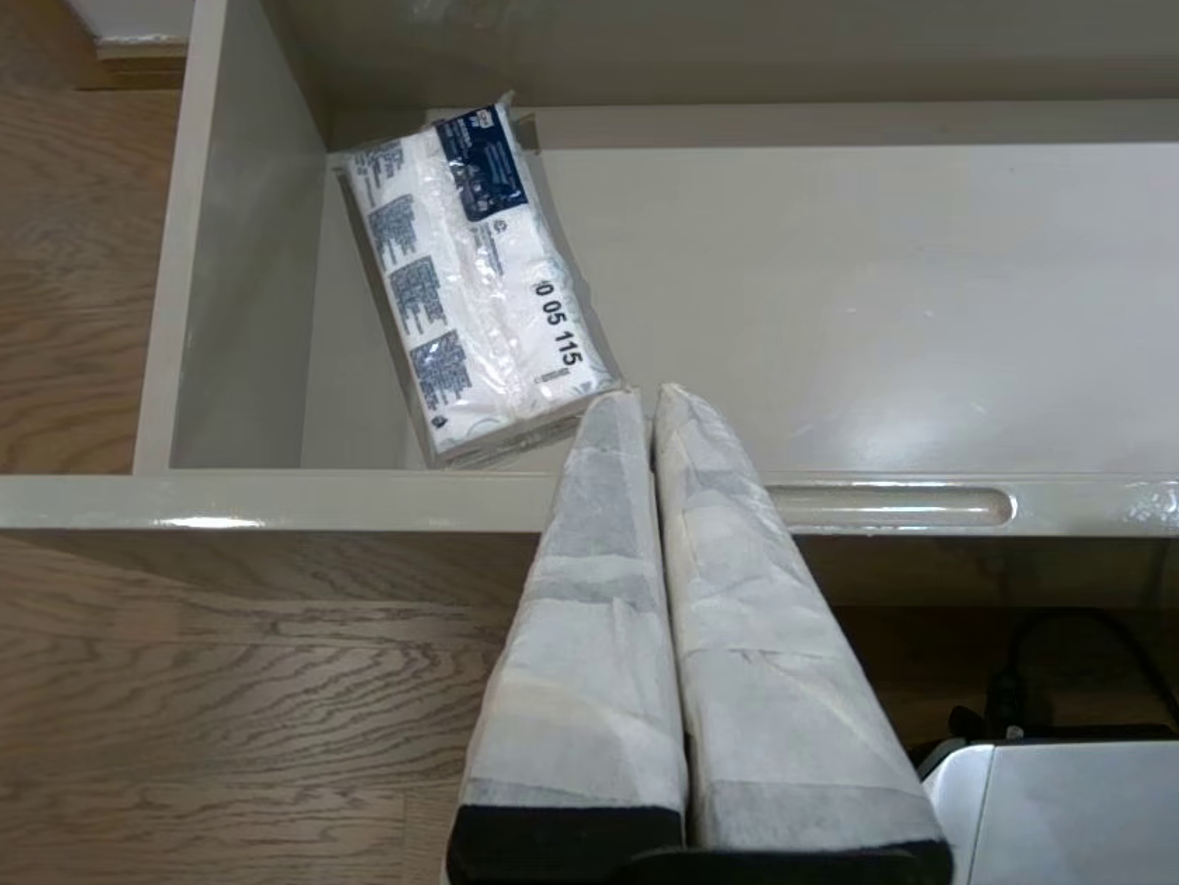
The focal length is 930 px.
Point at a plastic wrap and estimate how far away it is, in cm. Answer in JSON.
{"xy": [504, 371], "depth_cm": 48.7}
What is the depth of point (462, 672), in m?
0.872
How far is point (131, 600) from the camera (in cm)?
90.5
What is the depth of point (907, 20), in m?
0.484
